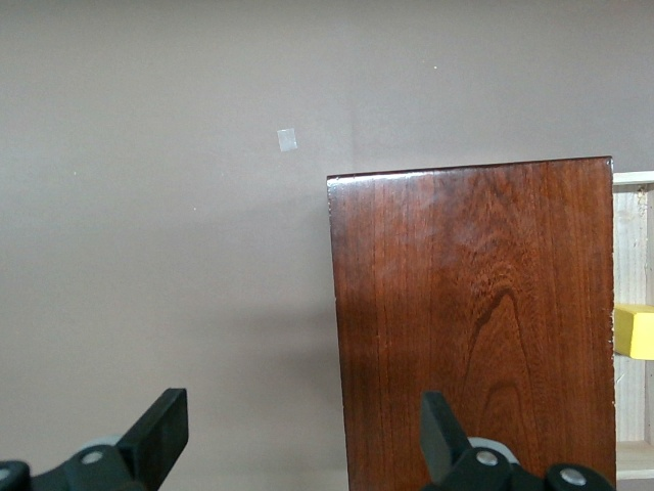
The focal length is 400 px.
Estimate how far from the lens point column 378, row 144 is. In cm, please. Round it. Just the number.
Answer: 55
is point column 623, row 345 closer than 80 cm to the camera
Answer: yep
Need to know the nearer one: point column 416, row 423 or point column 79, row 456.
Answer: point column 79, row 456
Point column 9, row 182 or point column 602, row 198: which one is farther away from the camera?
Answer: point column 9, row 182
